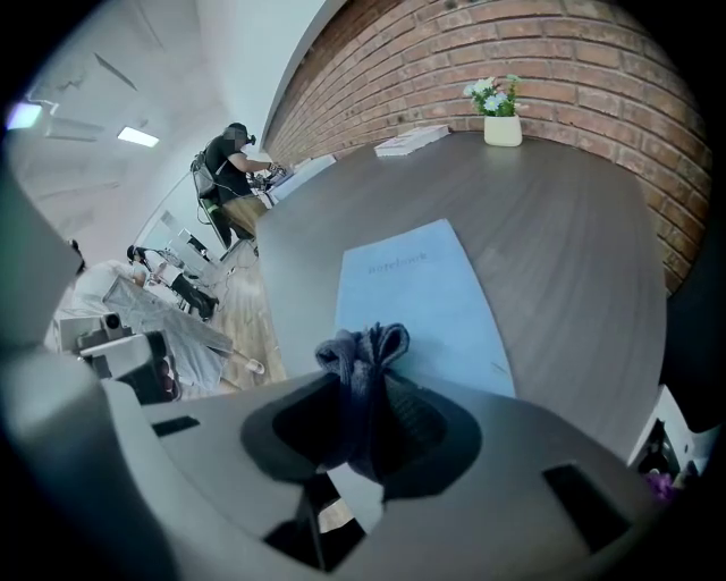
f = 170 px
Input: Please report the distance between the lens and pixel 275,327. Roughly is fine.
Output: Its depth is about 24 centimeters.
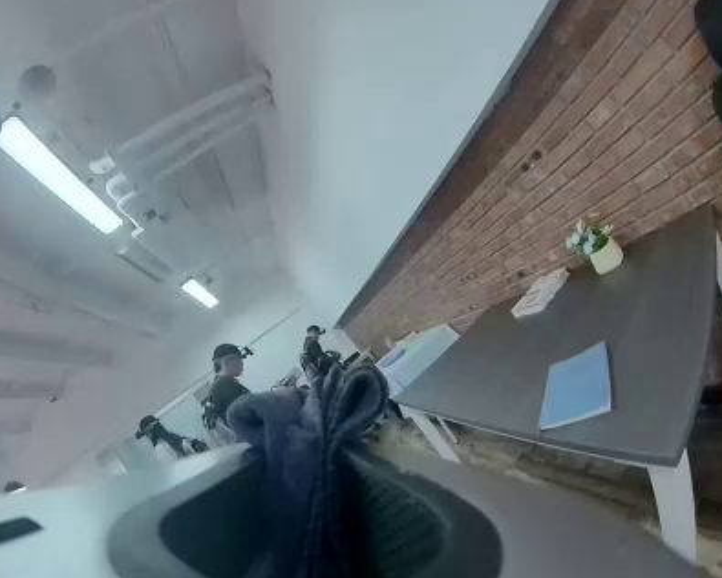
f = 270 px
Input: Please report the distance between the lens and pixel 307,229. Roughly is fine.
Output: Its depth is about 292 centimeters.
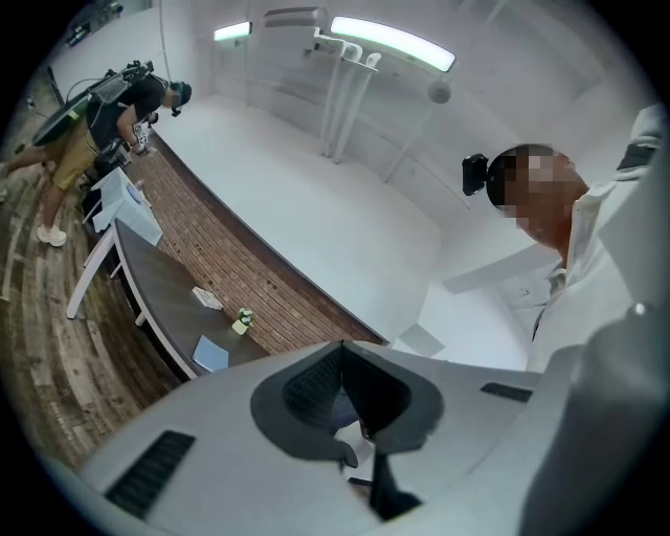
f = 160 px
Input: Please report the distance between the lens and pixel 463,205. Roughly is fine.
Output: Its depth is about 158 centimeters.
